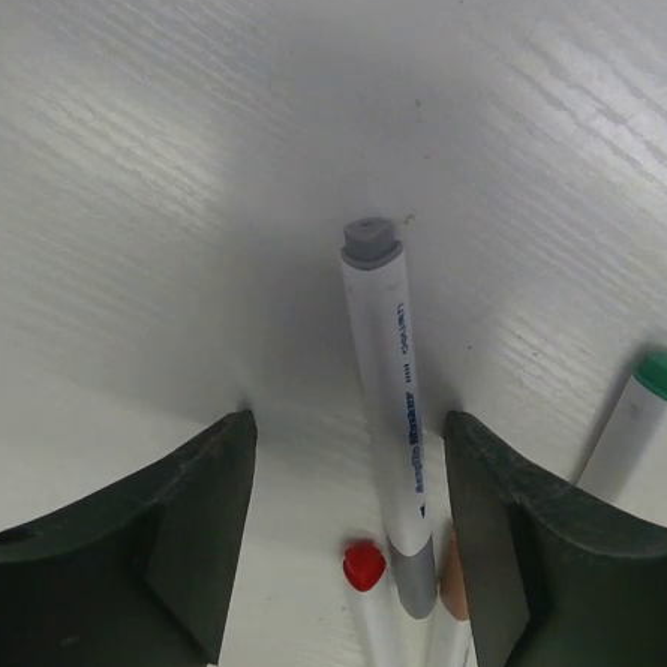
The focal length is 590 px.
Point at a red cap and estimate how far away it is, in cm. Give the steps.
Position in the image: (364, 564)
Edges: (353, 545), (374, 585)
Apparent size = √((374 - 353)² + (585 - 545)²) = 45 px
Actual size ≈ 1.3 cm
Distance = focal length × actual size / apparent size = 590 × 1.3 / 45 = 17.0 cm
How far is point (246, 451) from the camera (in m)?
0.14
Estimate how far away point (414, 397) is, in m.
0.14
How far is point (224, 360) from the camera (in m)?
0.14
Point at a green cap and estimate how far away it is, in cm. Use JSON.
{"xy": [664, 373], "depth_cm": 13.2}
